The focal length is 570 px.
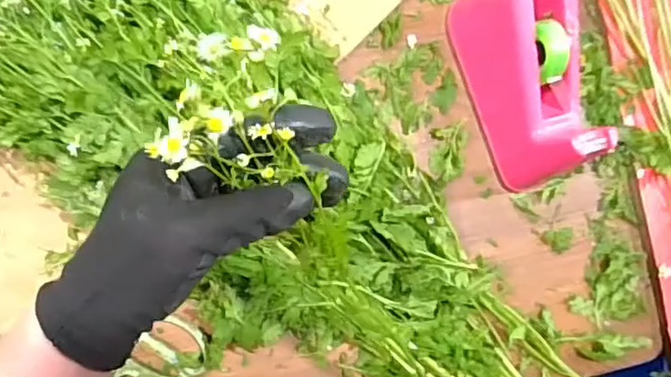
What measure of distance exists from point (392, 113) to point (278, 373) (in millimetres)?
289

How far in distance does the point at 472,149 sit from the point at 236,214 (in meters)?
0.40

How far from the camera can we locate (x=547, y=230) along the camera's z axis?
62.5cm

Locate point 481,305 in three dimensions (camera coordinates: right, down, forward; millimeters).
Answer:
(140, 116, 563)

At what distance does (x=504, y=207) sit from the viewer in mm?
620

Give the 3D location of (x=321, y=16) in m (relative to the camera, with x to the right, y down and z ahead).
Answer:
(-0.016, -0.171, 0.596)

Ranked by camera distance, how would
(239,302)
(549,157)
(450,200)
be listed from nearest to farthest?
1. (239,302)
2. (549,157)
3. (450,200)

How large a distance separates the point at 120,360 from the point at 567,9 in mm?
487

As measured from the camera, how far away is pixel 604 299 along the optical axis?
0.62 metres

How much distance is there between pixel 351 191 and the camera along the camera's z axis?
0.51m

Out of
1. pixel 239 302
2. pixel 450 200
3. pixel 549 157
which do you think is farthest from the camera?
pixel 450 200

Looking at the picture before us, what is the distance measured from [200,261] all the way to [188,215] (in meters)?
0.02

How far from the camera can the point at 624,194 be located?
2.121 ft

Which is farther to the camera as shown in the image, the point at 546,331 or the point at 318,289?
the point at 546,331

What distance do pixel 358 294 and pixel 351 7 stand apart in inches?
11.55

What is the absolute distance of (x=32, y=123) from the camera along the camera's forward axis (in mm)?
442

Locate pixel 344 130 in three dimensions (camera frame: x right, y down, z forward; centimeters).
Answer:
(0.7, -5.0, 51.4)

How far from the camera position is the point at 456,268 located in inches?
20.90

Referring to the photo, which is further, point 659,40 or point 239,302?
point 659,40

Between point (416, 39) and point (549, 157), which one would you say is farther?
point (416, 39)

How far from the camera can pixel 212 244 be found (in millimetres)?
266

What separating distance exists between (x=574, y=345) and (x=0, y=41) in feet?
2.01

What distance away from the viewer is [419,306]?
52.6cm
